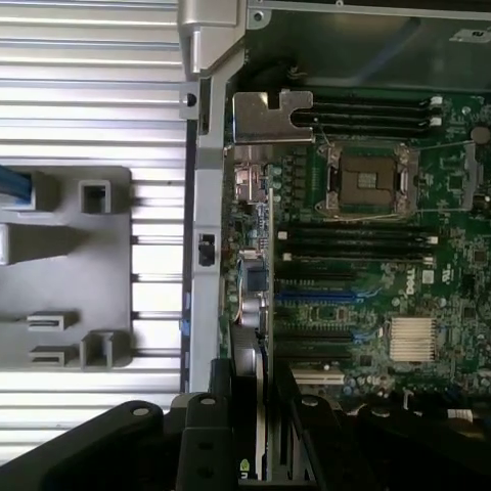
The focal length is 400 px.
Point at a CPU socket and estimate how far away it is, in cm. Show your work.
Pixel: (370, 179)
Edge pixels: (327, 178), (414, 182)
Apparent span = √((414 - 327)² + (182 - 178)²) = 87 px
Real span ≈ 8.4 cm
Depth = focal length × real span / apparent span = 400 × 8.4 / 87 = 38.6 cm
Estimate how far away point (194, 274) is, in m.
0.25
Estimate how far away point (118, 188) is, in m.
0.40
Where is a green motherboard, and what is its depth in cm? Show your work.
Pixel: (387, 209)
Edge pixels: (361, 394), (366, 90)
Apparent span = √((366 - 361)² + (394 - 90)²) = 304 px
Real span ≈ 30.3 cm
Depth = focal length × real span / apparent span = 400 × 30.3 / 304 = 39.9 cm
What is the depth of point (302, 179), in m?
0.39
